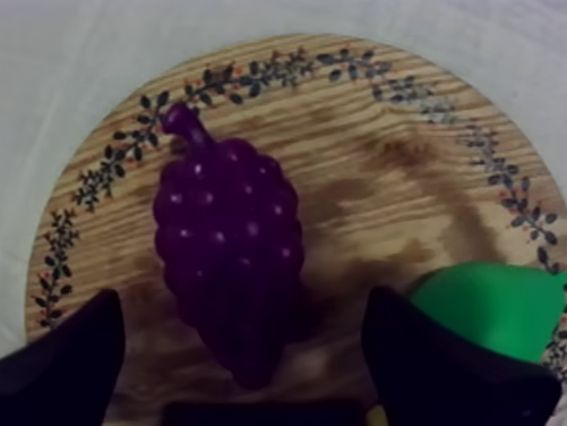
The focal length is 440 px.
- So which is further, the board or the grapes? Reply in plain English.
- Probably the board.
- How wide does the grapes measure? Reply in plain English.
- Around 6.5 cm, I'd say.
